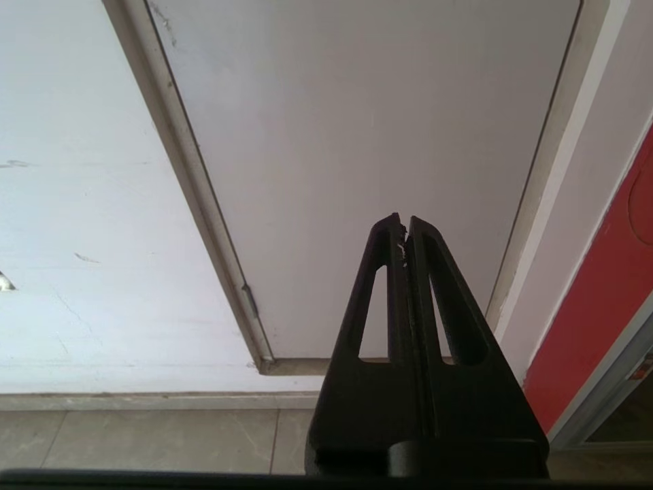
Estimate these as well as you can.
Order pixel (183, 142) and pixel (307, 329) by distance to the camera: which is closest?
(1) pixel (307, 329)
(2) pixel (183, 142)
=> (2) pixel (183, 142)
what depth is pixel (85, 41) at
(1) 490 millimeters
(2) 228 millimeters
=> (1) 490 millimeters
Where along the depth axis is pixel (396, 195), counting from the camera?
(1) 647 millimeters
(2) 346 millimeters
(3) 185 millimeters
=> (1) 647 millimeters
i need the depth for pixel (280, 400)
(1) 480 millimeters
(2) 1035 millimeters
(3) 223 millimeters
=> (2) 1035 millimeters
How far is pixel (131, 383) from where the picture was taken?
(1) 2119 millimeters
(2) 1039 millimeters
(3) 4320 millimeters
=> (2) 1039 millimeters
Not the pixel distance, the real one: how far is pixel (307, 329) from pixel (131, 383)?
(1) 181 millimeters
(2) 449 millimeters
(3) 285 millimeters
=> (2) 449 millimeters
